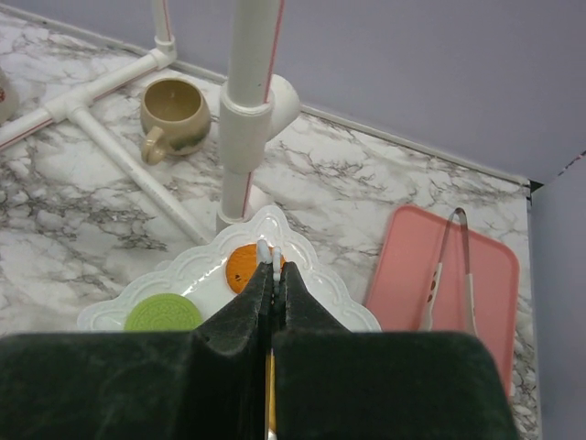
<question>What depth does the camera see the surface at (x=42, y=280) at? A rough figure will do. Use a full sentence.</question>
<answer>The surface at (x=42, y=280) lies at roughly 18 in from the camera.</answer>
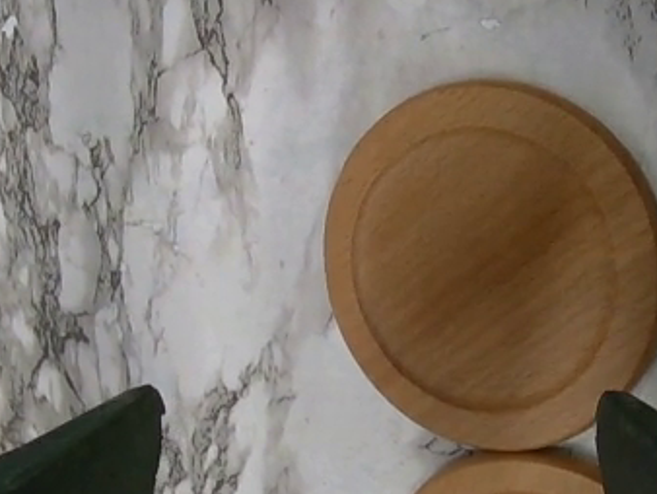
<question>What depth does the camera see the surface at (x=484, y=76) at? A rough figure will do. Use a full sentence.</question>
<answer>The surface at (x=484, y=76) lies at roughly 7 in from the camera.</answer>
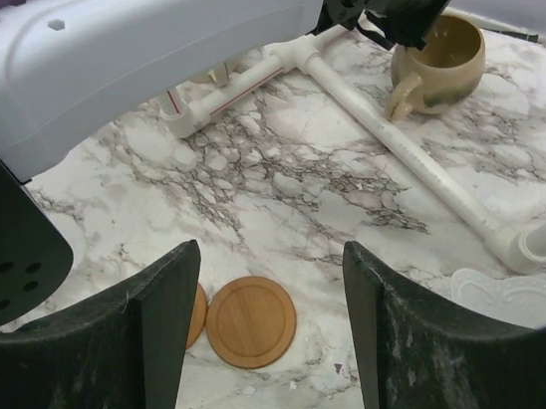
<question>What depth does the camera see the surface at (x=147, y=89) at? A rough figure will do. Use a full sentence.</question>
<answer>The surface at (x=147, y=89) lies at roughly 7 in from the camera.</answer>
